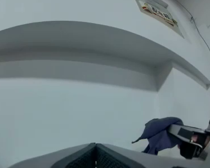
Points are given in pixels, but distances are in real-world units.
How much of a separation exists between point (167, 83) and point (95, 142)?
463 millimetres

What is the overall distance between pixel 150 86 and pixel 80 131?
42.8cm

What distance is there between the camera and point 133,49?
0.381m

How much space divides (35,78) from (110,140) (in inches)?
18.00

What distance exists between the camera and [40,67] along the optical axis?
0.342m

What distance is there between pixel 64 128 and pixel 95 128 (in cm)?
13.3

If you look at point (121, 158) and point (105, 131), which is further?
point (105, 131)

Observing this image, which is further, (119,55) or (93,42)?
(119,55)

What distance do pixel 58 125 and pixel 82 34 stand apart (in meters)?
0.379

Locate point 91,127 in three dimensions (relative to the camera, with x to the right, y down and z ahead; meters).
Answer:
(-0.054, 0.185, 0.328)

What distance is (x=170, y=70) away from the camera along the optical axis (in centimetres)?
39.7

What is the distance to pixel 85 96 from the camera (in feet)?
1.172

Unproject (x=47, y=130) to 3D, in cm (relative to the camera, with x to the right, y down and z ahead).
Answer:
(-24.6, 19.0, 27.8)

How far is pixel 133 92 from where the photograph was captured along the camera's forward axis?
41.9cm

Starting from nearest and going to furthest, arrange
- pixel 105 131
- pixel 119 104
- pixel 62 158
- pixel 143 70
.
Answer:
pixel 62 158 < pixel 105 131 < pixel 119 104 < pixel 143 70

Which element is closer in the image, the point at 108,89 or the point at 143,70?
the point at 108,89

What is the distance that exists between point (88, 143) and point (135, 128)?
0.795ft

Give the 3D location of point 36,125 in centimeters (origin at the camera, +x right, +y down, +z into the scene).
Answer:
(-29.7, 16.8, 27.1)

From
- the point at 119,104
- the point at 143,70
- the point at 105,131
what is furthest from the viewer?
the point at 143,70

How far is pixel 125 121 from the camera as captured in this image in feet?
1.219

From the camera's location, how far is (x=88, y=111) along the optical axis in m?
0.343

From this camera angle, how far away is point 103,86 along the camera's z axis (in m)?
0.389

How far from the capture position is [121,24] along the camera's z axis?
0.967 feet
